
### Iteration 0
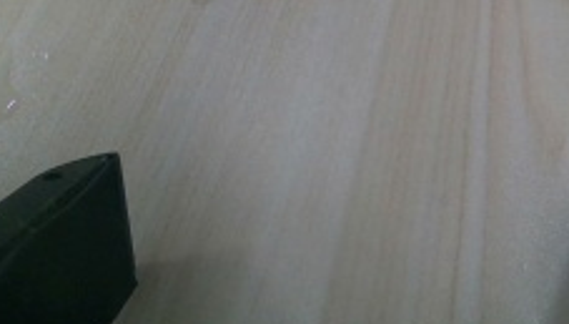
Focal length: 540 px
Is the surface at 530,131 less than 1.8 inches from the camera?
No

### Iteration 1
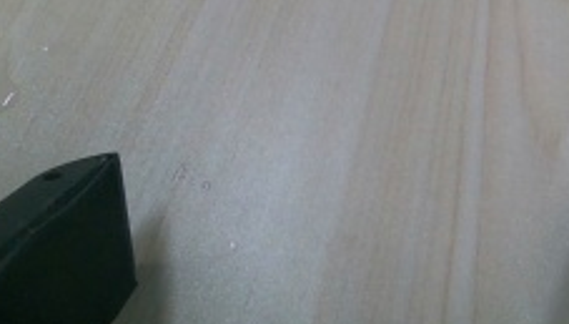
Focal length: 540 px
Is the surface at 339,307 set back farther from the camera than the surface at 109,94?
No
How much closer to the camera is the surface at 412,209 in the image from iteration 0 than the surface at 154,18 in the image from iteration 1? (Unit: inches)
0.9
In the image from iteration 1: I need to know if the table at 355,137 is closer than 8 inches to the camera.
Yes
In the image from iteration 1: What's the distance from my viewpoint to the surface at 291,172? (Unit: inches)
4.1
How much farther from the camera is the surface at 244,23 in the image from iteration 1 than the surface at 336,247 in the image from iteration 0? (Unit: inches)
0.9
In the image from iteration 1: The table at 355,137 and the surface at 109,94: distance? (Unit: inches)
2.0
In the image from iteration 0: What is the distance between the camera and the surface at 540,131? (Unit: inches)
4.1
